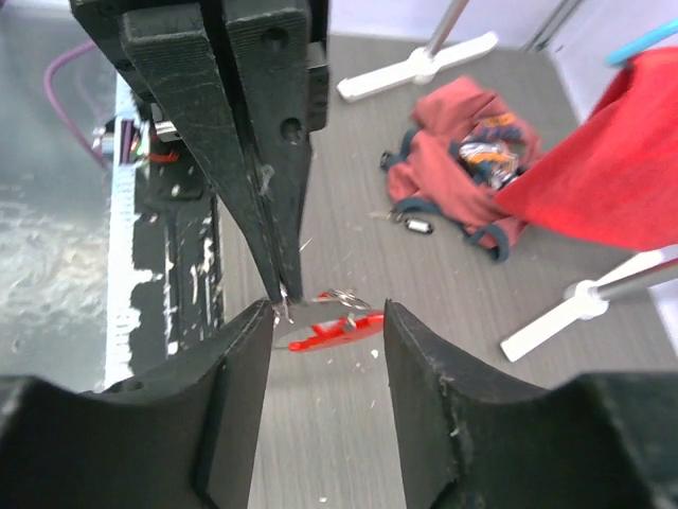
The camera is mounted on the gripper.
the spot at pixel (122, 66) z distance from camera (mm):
125
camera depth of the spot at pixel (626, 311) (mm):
673
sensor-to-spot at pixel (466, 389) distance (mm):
68
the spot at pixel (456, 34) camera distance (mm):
870
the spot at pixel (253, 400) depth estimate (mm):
115
